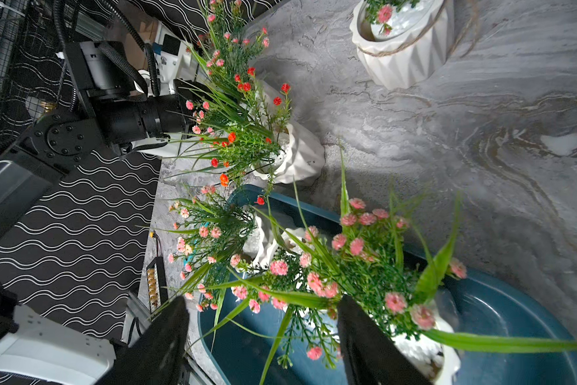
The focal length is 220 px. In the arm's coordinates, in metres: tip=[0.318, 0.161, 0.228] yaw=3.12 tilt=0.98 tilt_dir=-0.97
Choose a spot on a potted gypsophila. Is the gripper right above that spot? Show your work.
Potted gypsophila: at (403, 24)
Spot straight below the gripper: (330, 291)
Offset right in the picture ≈ 0.060 m
Offset up in the picture ≈ 0.222 m
Picture right, in the arm's axes = (cos(yaw), sin(yaw)) = (cos(3.12), sin(3.12)) = (-1.000, 0.022)
Picture up, in the arm's axes = (-sin(yaw), cos(yaw)) = (-0.022, -1.000)
Move = offset right * picture right + offset up * picture up = 0.060 * (-1.000, 0.022) + 0.222 * (-0.022, -1.000) = (-0.065, -0.221) m
Goal = tip + move = (0.318, 0.161) + (-0.065, -0.221) = (0.253, -0.060) m
Distance to move = sqrt((-0.065)^2 + (-0.221)^2) = 0.230 m
Lined up (within 0.02 m)? 0.230 >= 0.02, so no
